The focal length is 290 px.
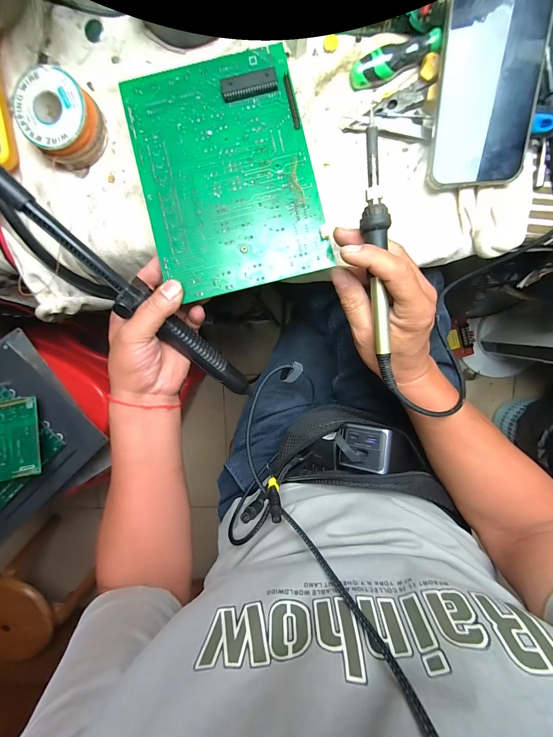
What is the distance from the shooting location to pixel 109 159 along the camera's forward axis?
0.30 meters

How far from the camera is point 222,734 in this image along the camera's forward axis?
149mm

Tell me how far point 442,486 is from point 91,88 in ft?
1.84

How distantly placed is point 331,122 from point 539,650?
43.0 centimetres

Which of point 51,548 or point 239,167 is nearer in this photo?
point 239,167

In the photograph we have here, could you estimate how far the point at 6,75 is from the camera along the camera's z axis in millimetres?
291

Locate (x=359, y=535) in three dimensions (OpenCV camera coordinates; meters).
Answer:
(0.075, 0.151, 0.266)

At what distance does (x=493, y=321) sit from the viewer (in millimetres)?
904

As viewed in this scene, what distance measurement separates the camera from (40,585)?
3.326ft

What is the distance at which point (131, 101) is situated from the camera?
0.28m

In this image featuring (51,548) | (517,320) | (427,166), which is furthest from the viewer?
(51,548)

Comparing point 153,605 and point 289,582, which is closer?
point 289,582

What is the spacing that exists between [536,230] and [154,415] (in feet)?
1.46

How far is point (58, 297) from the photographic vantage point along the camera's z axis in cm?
33.8

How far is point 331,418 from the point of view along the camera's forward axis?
0.36 meters

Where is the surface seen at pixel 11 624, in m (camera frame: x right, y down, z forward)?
(-0.760, 0.733, 0.844)

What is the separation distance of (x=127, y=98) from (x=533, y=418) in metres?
1.08

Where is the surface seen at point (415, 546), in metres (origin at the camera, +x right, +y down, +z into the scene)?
(0.120, 0.154, 0.254)

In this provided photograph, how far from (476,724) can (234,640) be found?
5.14 inches

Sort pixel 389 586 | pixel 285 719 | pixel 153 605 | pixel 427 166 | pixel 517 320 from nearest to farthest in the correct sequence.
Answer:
1. pixel 285 719
2. pixel 389 586
3. pixel 153 605
4. pixel 427 166
5. pixel 517 320

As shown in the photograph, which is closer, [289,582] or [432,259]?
[289,582]

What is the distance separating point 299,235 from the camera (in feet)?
0.90

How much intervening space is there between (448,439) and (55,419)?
58.0cm
